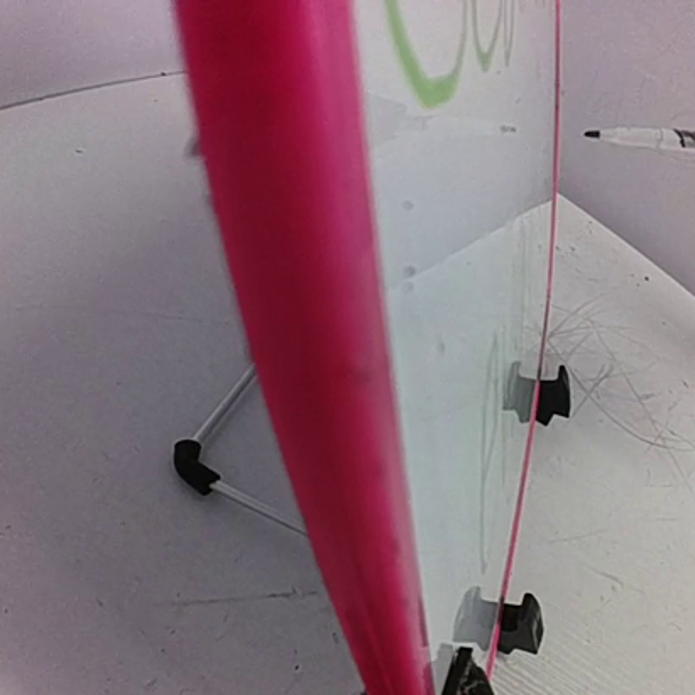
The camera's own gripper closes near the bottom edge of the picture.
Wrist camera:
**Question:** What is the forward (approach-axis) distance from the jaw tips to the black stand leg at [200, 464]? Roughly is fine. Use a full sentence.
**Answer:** The fingertips would come level with the black stand leg at [200, 464] after a forward move of 0.13 metres.

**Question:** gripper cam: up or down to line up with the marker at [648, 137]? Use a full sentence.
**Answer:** In the gripper's camera frame, the direction toward the marker at [648, 137] is up.

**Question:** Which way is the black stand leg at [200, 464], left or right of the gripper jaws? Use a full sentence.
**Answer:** Measured against the claw, the black stand leg at [200, 464] lies left.

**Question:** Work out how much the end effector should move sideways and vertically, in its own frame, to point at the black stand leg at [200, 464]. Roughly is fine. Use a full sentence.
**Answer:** In the gripper frame, pointing the fingers straight at the black stand leg at [200, 464] calls for a shift of 0.10 metres to the left and 0.04 metres down.

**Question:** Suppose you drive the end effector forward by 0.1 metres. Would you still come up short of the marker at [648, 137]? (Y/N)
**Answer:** Y.

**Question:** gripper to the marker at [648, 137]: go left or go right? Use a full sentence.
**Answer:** With respect to the fingers, the marker at [648, 137] is located on the right.

